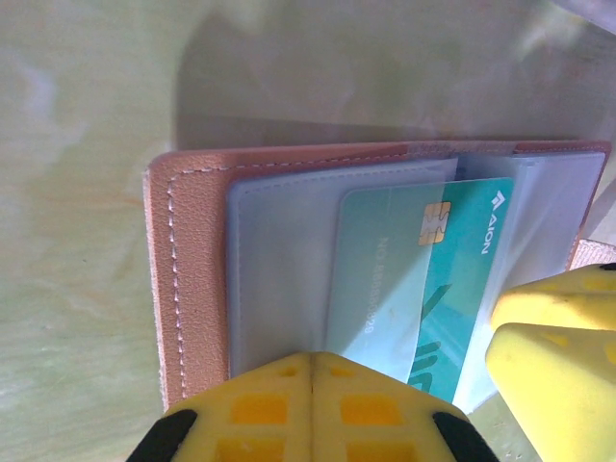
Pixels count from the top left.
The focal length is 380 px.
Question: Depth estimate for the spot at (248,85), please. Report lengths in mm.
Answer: Roughly 69 millimeters from the viewpoint.

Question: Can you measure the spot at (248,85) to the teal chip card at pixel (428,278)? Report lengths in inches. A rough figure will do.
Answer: Just about 3 inches.

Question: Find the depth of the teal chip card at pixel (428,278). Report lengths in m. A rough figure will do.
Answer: 0.10 meters from the camera.

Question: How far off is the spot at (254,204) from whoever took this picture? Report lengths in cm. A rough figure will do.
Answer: 7 centimeters, roughly.

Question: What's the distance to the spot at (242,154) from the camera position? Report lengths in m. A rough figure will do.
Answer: 0.07 meters or so.

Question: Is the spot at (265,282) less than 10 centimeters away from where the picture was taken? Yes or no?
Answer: yes

